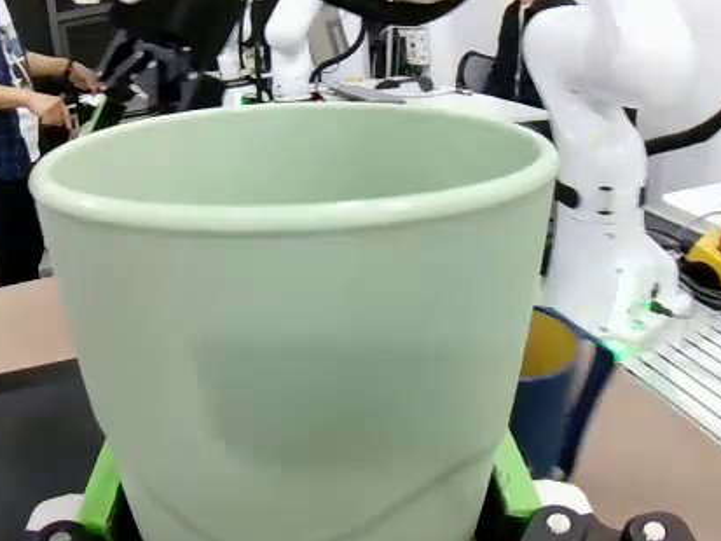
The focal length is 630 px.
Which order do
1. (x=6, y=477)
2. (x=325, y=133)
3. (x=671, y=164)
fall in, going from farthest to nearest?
(x=671, y=164) > (x=6, y=477) > (x=325, y=133)

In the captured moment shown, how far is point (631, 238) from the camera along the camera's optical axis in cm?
72.6

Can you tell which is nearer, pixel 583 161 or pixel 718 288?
pixel 583 161

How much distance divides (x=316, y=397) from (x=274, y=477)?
1.5 cm

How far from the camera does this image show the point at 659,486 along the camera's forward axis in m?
0.356

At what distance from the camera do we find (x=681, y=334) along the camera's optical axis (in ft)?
2.497

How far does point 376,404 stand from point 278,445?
0.044ft

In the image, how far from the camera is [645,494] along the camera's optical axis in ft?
1.152

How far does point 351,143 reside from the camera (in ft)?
0.452

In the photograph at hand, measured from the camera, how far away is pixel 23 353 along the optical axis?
55.0 centimetres

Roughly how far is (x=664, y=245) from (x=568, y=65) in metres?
0.468

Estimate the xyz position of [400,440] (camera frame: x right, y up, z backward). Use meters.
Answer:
(0.005, -0.022, -0.081)

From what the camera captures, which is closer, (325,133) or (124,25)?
(325,133)

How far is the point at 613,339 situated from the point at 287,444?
2.413ft

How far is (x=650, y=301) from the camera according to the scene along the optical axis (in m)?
0.764

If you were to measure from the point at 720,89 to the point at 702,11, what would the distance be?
0.380 m

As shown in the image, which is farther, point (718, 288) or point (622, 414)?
point (718, 288)

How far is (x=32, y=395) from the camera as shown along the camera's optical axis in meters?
0.478

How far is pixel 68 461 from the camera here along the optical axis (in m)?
0.401

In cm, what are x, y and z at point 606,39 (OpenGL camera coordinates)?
(26.6, 24.4, -61.1)

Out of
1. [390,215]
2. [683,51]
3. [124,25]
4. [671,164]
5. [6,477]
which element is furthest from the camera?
[671,164]

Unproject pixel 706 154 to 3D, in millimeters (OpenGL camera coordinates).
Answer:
(1709, 558, -2762)
